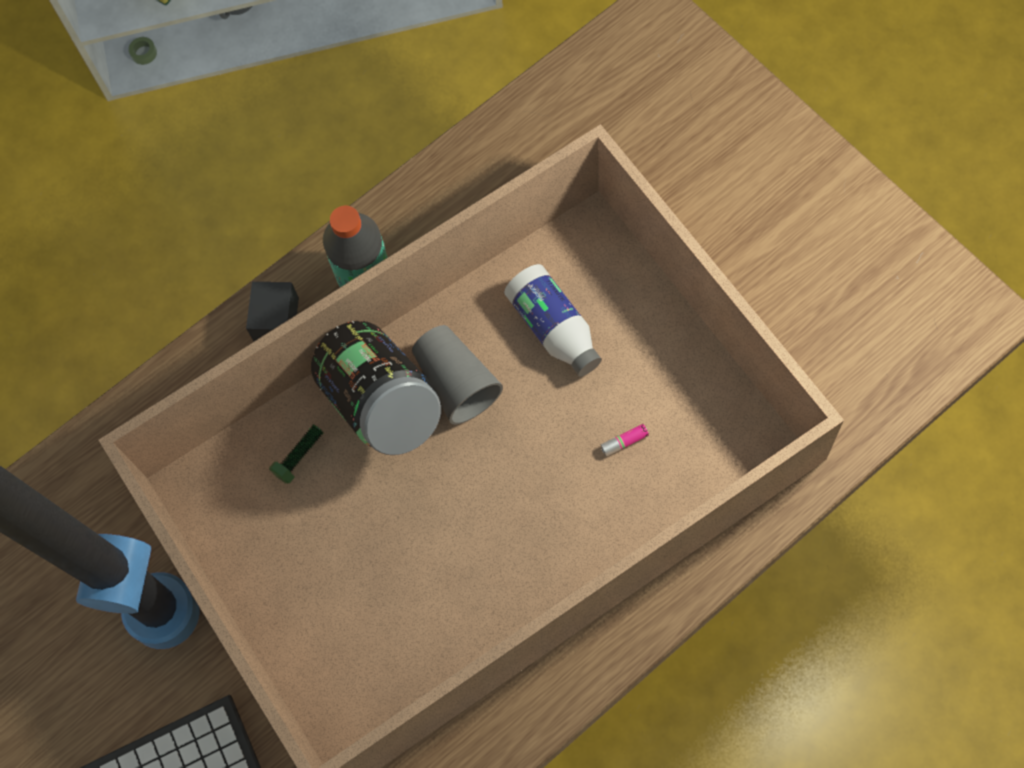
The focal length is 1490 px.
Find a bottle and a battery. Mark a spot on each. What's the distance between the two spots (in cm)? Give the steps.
Bottle: at (352, 244), depth ≈ 152.1 cm
Battery: at (624, 440), depth ≈ 153.6 cm
Offset in the image plane ≈ 34.3 cm
Depth offset = 153.6 - 152.1 = 1.5 cm
Distance = sqrt(offset in the image plane^2 + depth offset^2) = sqrt(34.3^2 + 1.5^2) = 34.3 cm
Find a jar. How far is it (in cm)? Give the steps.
Location: (375, 388)
Edge pixels: (325, 335), (424, 441)
Apparent size = sqrt((424 - 325)^2 + (441 - 335)^2) = 145 px
Physical size ≈ 15.4 cm
Depth = focal length * physical size / apparent size = 1490 * 15.4 / 145 = 158.2 cm
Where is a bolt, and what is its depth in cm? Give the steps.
Location: (296, 455)
Edge pixels: (277, 477), (322, 431)
Apparent size = sqrt((322 - 277)^2 + (477 - 431)^2) = 64 px
Physical size ≈ 6.7 cm
Depth = focal length * physical size / apparent size = 1490 * 6.7 / 64 = 156.0 cm
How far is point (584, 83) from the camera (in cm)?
171.1
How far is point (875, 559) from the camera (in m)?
2.42
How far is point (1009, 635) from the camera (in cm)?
235.9
